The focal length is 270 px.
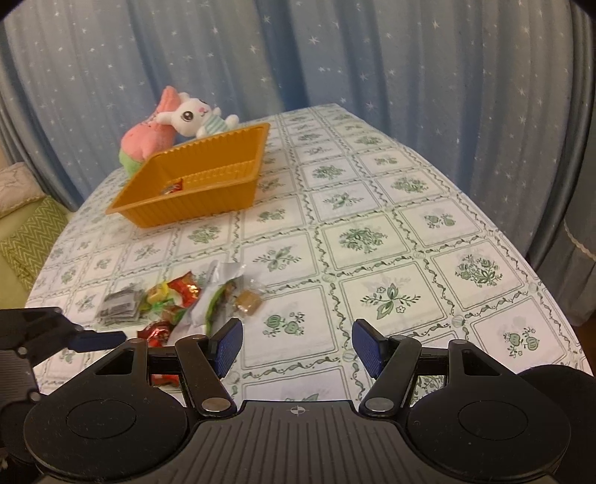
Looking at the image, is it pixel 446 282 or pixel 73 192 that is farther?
pixel 73 192

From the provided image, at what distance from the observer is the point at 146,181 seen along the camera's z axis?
0.474m

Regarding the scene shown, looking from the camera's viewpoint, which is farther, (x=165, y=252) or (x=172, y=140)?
(x=172, y=140)

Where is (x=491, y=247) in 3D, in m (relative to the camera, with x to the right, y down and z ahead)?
(0.215, -0.011, 0.255)

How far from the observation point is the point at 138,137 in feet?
1.766

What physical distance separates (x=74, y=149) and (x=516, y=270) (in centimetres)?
160.2

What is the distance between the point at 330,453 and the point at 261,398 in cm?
17.8

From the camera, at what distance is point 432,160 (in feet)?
2.830

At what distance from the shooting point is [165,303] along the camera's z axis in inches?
10.84

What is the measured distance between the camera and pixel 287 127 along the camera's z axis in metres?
0.644

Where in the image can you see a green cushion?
(26, 238)

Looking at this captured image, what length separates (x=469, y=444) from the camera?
0.125ft

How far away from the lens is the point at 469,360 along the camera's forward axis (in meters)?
0.073

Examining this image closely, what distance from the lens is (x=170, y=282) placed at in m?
0.293

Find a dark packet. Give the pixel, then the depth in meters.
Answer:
(119,307), 0.271 meters

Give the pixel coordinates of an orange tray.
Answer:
(208,169)

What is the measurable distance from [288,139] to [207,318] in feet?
1.491

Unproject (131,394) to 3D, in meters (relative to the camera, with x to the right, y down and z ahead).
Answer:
(-0.041, 0.034, 0.054)

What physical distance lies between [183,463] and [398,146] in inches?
20.90

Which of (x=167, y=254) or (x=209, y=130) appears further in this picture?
(x=209, y=130)

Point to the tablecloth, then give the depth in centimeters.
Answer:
[409, 223], 31.0 centimeters
